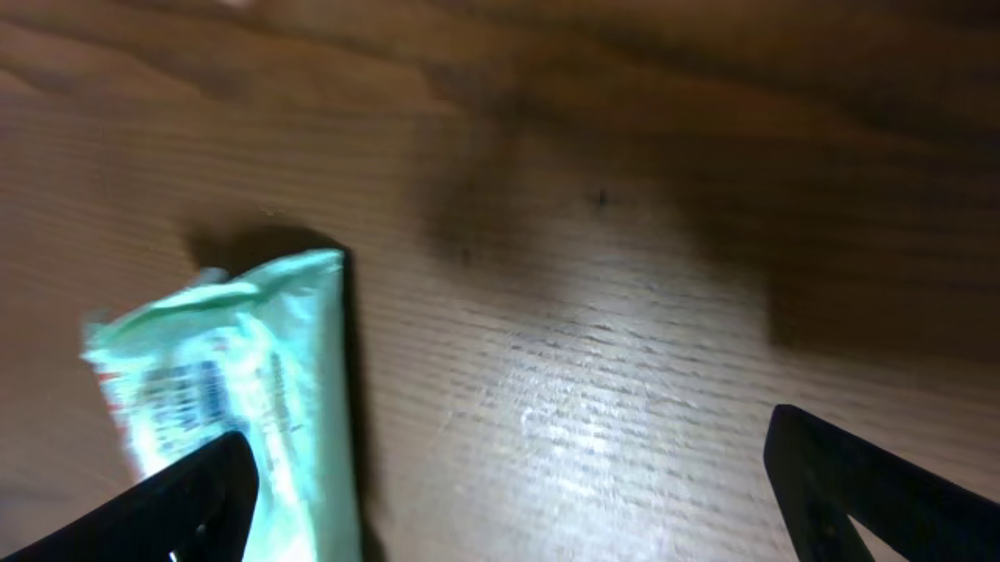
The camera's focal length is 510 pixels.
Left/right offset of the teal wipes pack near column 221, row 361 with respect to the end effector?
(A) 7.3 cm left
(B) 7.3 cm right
A
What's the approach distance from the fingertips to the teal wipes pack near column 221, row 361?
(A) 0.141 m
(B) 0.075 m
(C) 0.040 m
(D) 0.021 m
C
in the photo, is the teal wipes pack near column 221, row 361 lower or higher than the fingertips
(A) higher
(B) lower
A
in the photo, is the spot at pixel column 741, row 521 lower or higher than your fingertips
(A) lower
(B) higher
A
